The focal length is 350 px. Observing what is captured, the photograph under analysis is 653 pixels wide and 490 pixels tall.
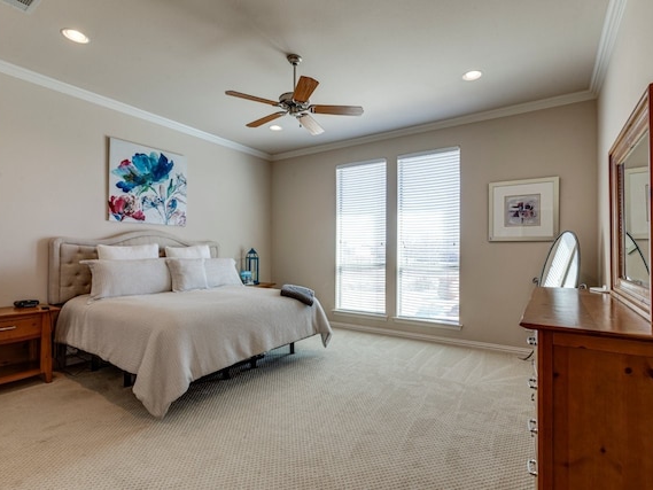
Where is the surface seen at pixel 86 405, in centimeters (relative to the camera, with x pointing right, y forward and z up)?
(-178, 261, -119)

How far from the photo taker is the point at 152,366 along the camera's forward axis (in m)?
2.34

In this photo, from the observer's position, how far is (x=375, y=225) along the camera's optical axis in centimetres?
487

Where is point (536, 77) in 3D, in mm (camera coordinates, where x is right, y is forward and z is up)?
(1936, 3143, 1542)

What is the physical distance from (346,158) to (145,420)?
13.1ft

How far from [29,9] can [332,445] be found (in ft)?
11.1

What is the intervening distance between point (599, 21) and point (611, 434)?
8.74 ft

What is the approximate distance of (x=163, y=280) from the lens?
3761 millimetres

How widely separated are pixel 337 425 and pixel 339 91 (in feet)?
9.73

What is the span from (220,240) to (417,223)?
9.16 ft

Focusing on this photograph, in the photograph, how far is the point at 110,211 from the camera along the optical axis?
151 inches

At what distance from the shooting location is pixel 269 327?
123 inches

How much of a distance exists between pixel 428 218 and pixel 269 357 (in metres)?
2.56

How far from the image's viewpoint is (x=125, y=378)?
9.66 feet

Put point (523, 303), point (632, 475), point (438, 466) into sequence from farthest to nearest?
point (523, 303) > point (438, 466) > point (632, 475)

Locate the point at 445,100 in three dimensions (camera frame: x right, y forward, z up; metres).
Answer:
(1.27, 3.64, 1.53)

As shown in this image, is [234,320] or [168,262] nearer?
[234,320]

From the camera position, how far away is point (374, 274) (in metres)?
4.88

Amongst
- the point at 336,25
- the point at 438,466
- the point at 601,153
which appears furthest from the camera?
the point at 601,153

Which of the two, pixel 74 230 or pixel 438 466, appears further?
pixel 74 230

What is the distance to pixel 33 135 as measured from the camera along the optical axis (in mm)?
3269

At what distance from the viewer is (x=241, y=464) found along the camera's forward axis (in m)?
1.90

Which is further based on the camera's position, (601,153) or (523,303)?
(523,303)
